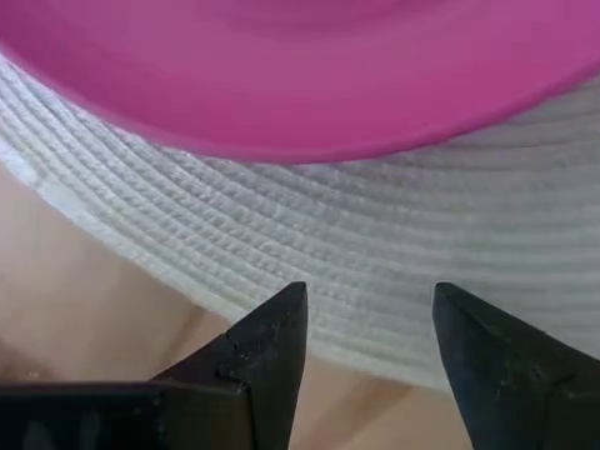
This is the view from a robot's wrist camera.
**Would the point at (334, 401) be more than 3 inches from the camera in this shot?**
yes

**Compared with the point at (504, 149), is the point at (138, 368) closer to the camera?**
no

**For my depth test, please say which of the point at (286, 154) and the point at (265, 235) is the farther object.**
point at (265, 235)

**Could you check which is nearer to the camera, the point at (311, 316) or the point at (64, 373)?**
point at (311, 316)

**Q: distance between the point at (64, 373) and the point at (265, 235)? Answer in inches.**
4.9

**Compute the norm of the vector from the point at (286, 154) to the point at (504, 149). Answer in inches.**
2.0

